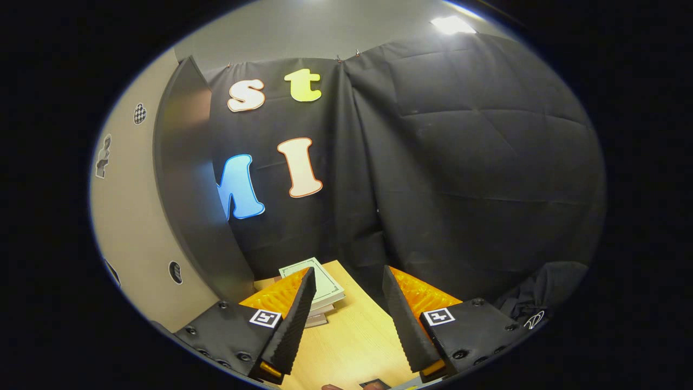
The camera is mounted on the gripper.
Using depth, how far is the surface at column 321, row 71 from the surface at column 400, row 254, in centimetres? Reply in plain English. The surface at column 321, row 71 and the surface at column 400, row 254 are 119.4 cm apart.
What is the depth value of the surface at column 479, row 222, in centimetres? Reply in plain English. Looking through the camera, the surface at column 479, row 222 is about 47.8 cm away.
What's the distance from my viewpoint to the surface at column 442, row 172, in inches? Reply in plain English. The z-distance from the camera to the surface at column 442, row 172 is 21.5 in.
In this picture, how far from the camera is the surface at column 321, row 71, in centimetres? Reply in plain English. From the lens, the surface at column 321, row 71 is about 74.0 cm away.
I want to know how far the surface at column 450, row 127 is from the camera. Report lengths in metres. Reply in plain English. The surface at column 450, row 127 has a depth from the camera of 0.478 m.
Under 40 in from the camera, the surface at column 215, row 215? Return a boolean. True
